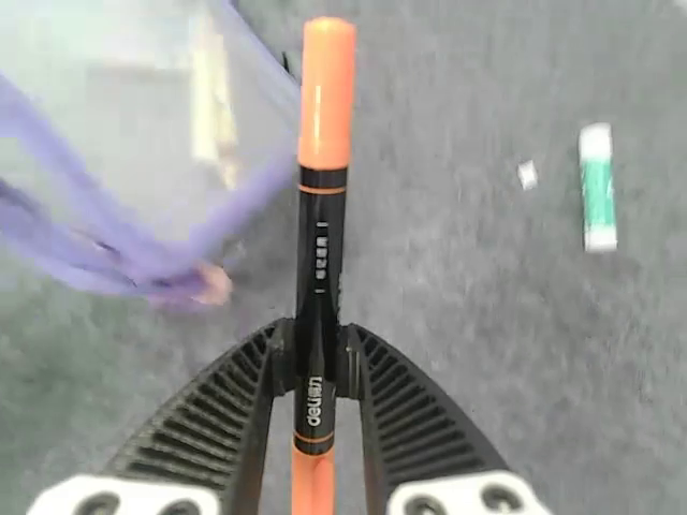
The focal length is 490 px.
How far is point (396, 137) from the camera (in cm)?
33.8
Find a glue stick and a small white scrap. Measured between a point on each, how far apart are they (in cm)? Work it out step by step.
Glue stick: pixel (598, 186), depth ≈ 32.8 cm
Small white scrap: pixel (526, 175), depth ≈ 34.3 cm
Offset across the image ≈ 4.4 cm
Depth offset = 34.3 - 32.8 = 1.5 cm
Distance = sqrt(offset across the image^2 + depth offset^2) = sqrt(4.4^2 + 1.5^2) = 4.6 cm
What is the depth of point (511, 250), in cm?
33.4
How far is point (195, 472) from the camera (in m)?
0.081
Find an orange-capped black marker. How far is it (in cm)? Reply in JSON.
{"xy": [323, 182], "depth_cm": 11.7}
